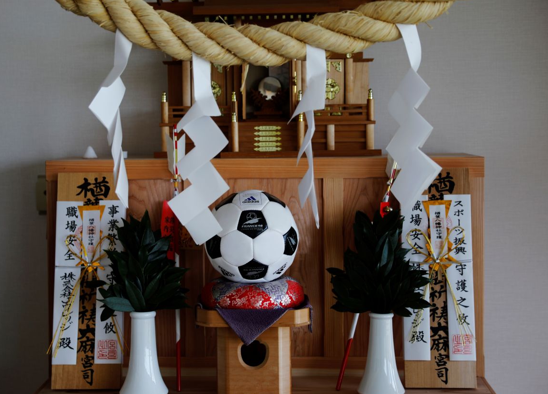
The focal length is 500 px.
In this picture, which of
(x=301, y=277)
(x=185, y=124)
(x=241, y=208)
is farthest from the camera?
(x=301, y=277)

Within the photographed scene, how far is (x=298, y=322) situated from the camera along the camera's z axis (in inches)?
50.4

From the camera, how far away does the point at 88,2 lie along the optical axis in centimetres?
49

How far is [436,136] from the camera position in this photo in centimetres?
176

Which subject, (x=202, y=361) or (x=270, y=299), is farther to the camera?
(x=202, y=361)

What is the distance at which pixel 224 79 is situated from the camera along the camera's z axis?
65.0 inches

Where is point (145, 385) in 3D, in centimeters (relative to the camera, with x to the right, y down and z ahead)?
(-34, 49, 131)

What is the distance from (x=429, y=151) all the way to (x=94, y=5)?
146 centimetres

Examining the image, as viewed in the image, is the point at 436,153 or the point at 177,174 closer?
the point at 177,174

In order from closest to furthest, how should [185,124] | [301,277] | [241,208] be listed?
[185,124], [241,208], [301,277]

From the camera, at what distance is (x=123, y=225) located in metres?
1.45

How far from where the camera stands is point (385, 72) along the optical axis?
1.75 metres

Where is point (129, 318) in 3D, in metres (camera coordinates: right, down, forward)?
(-0.43, 0.36, 1.50)

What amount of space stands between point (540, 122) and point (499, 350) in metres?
0.81

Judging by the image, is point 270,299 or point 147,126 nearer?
point 270,299

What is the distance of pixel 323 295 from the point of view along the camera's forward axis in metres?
1.52

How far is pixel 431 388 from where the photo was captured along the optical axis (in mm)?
1407

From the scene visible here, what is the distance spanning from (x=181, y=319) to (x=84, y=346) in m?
0.29

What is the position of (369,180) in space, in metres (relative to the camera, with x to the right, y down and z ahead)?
(0.28, -0.05, 1.49)

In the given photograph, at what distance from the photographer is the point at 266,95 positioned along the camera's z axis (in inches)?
63.4

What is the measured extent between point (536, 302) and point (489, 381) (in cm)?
32

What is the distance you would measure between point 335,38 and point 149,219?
995 millimetres

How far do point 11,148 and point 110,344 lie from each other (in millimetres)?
845
